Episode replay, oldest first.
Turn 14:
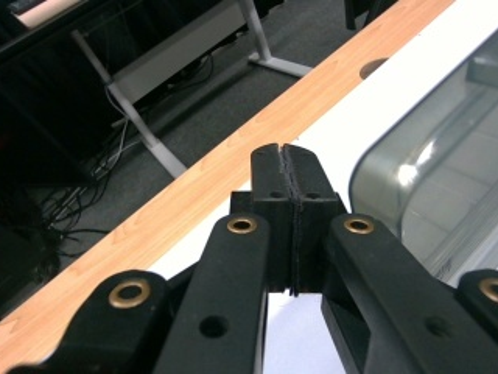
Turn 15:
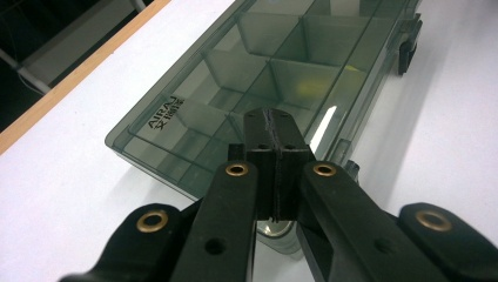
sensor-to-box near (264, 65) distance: 0.16 metres
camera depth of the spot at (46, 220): 0.20 metres
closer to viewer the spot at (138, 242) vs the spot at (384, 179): The spot at (138, 242)
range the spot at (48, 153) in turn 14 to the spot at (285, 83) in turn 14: 1.08 metres
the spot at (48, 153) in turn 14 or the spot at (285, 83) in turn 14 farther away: The spot at (285, 83) in turn 14
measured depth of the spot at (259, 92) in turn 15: 0.17 metres
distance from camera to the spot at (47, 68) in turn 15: 1.33 metres
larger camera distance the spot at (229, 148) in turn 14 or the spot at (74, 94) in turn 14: The spot at (74, 94) in turn 14
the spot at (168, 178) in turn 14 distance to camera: 1.49 metres
